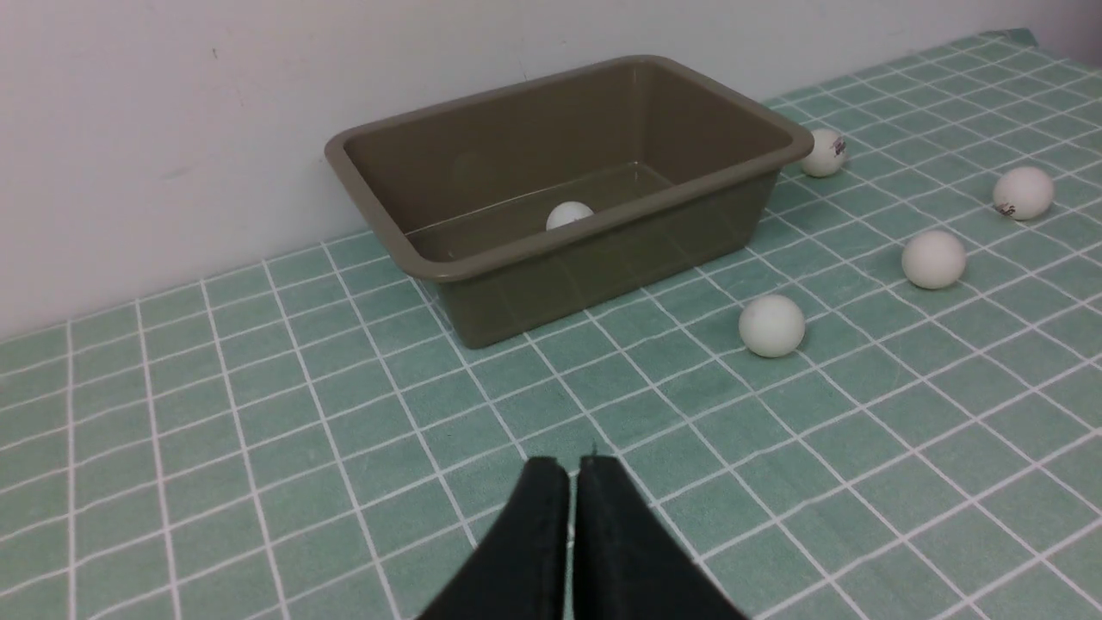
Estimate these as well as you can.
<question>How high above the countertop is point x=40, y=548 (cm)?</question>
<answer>0.0 cm</answer>
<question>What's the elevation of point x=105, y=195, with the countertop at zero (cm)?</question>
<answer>8.5 cm</answer>
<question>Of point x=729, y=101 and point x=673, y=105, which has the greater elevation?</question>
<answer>point x=729, y=101</answer>
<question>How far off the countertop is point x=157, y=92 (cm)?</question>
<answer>14.8 cm</answer>
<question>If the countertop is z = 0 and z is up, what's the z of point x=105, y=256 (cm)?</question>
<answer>3.9 cm</answer>
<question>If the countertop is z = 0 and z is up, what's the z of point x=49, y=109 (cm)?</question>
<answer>15.4 cm</answer>
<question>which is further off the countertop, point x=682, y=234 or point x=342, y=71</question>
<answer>point x=342, y=71</answer>
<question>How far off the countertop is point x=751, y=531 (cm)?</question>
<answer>0.0 cm</answer>
